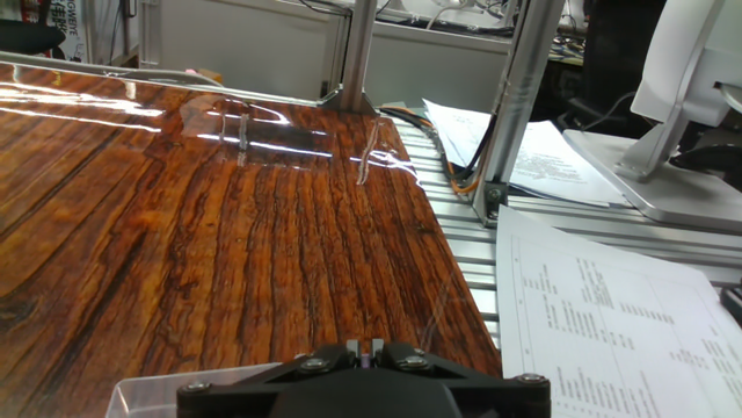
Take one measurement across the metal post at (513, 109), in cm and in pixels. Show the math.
Real size ≈ 3.2 cm
Endpoints: (499, 105), (530, 114)
Size in pixels = √((530 - 499)² + (114 - 105)²) = 32 px
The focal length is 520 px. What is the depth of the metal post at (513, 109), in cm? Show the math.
Depth = focal length × real size / size in pixels = 520 × 3.2 / 32 = 52.0 cm
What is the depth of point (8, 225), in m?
0.397
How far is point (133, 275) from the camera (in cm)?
37.4
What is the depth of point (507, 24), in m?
2.260
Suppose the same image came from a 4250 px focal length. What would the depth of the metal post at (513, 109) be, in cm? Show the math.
Depth = focal length × real size / size in pixels = 4250 × 3.2 / 32 = 425.0 cm
